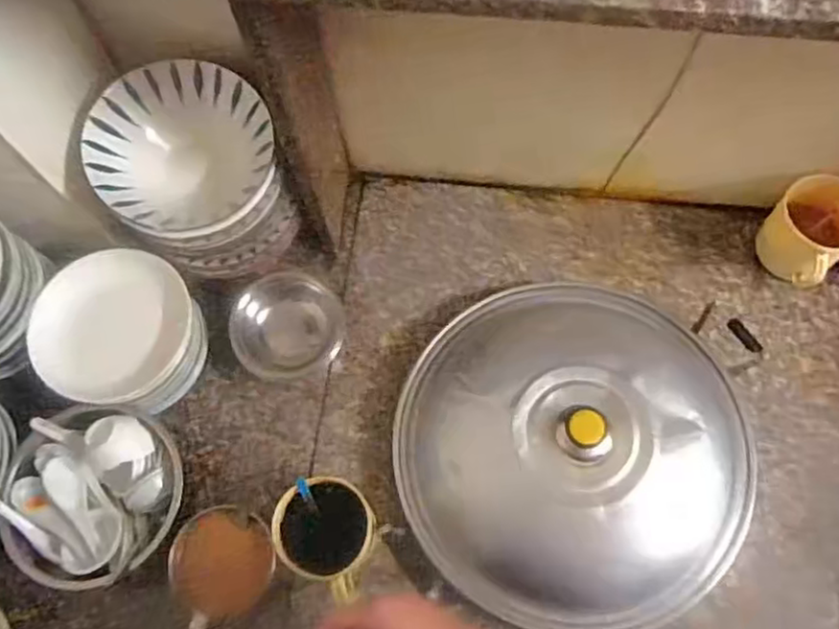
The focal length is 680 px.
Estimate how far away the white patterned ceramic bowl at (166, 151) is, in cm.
73.0
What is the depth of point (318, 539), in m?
0.683
